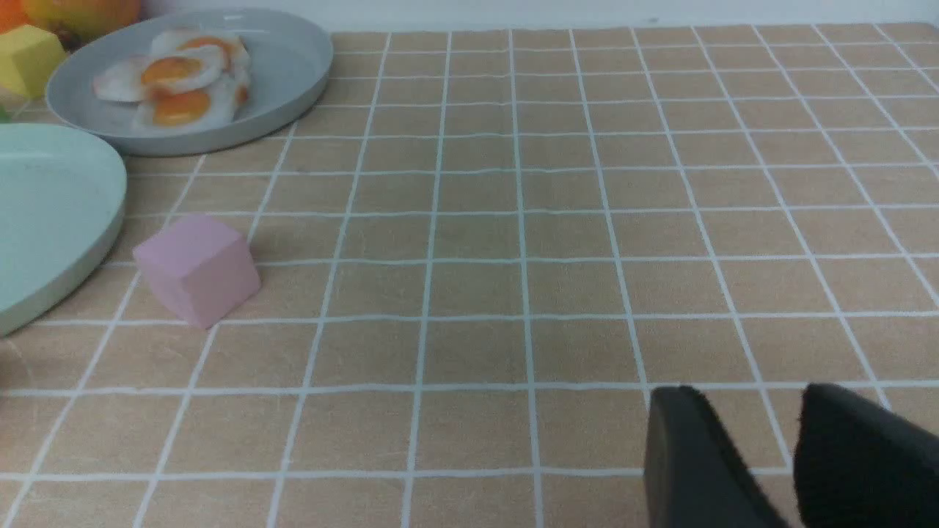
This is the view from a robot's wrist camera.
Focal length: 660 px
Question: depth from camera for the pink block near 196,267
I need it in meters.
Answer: 0.293 meters

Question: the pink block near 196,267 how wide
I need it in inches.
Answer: 2.0 inches

